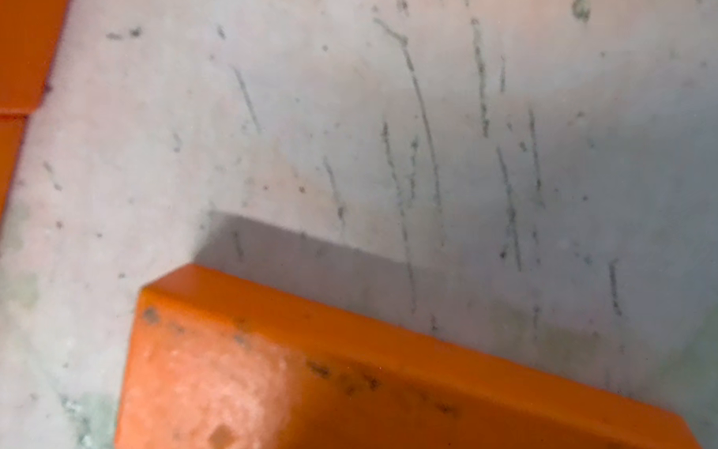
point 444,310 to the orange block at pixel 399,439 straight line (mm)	22
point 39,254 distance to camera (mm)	108
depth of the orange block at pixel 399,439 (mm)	80
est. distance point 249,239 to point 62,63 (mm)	41
